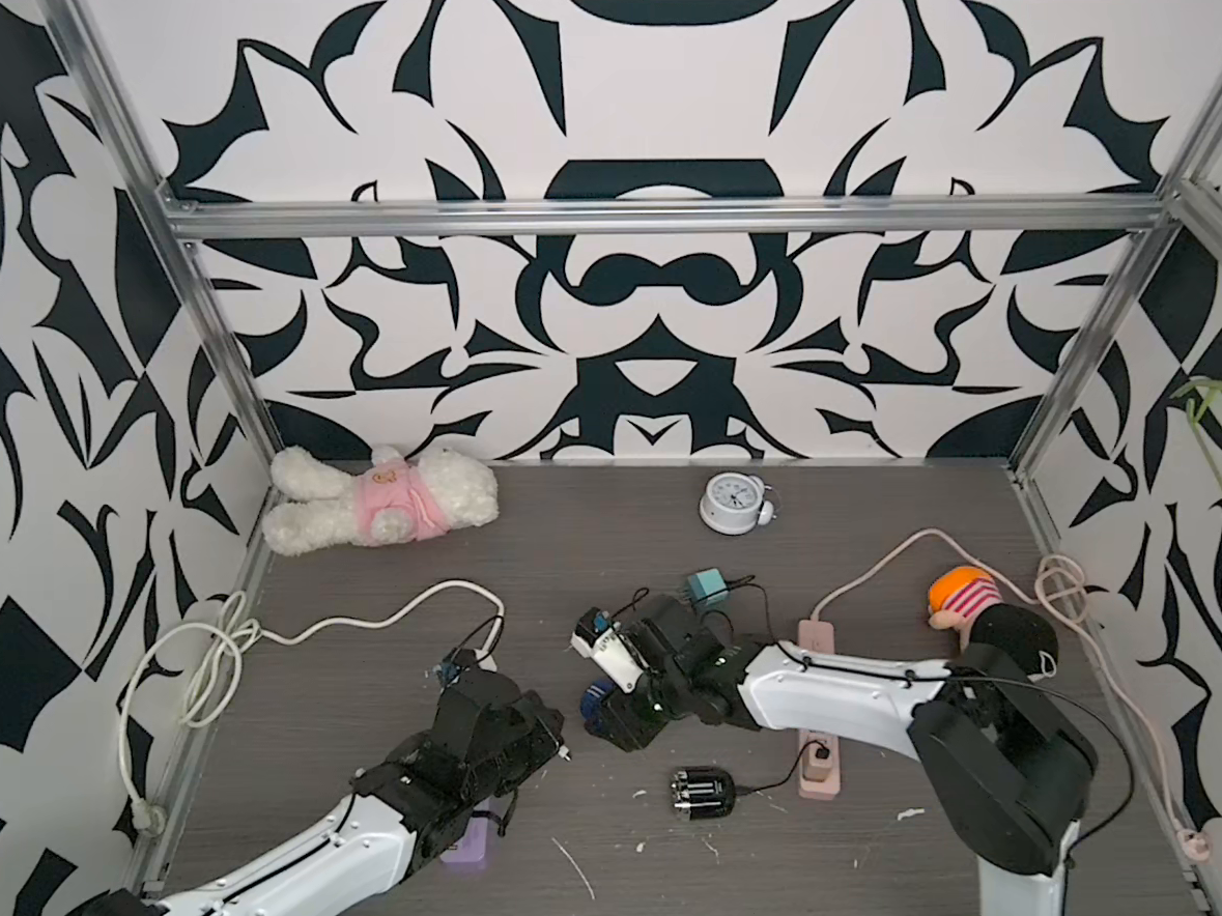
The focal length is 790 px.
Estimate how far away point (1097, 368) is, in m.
1.094
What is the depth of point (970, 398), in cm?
117.6
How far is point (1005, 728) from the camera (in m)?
0.554
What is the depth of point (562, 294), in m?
1.041
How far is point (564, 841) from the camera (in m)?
0.862
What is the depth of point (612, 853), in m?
0.858
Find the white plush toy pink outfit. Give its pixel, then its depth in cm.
(317, 507), 103.3 cm
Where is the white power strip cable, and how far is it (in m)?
(145, 816), 0.891 m
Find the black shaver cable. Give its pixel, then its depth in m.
(822, 751), 0.843 m
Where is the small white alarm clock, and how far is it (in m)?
(731, 502), 1.126 m
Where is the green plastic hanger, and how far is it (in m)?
(1193, 411), 0.888 m
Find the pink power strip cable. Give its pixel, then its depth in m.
(1060, 582), 1.133 m
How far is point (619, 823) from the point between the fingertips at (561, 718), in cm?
13.4
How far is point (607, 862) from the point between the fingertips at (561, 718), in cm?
16.2
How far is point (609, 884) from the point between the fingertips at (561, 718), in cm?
18.1
